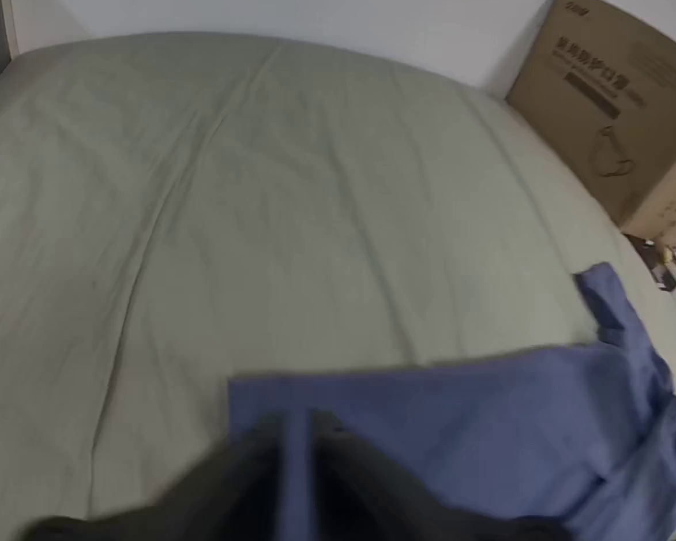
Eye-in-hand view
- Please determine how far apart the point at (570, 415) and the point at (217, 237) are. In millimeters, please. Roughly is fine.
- 362 millimeters
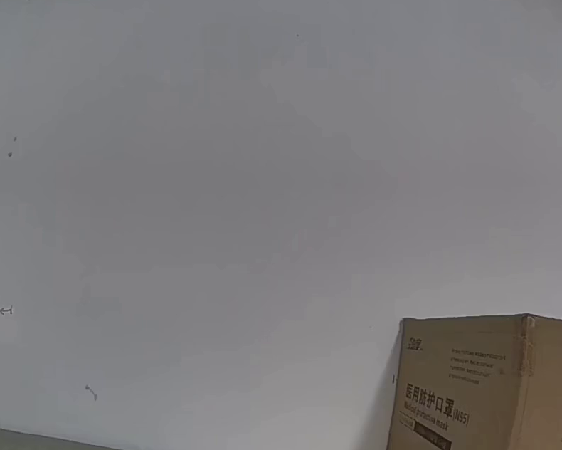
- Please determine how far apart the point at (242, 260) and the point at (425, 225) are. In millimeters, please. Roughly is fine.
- 591 millimeters
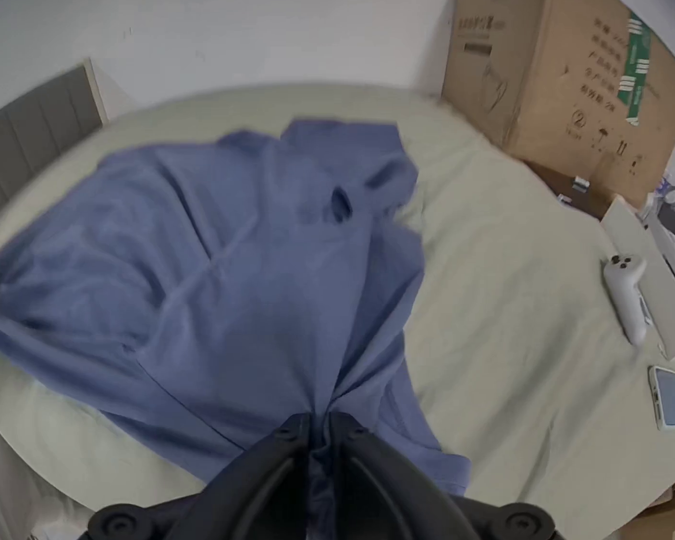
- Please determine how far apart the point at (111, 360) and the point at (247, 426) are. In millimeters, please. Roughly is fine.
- 120 millimeters
